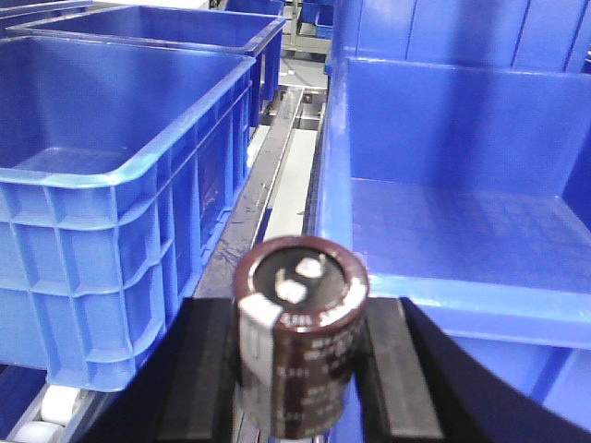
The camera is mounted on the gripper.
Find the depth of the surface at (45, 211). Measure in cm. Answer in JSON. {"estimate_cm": 25.5}
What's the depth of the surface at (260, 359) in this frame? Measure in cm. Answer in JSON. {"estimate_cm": 9.4}
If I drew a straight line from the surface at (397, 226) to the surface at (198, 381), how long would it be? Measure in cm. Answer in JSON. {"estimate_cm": 49.2}
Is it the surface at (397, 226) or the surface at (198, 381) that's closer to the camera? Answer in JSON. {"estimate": "surface at (198, 381)"}
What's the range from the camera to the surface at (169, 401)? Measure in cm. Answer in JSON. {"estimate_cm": 7.8}
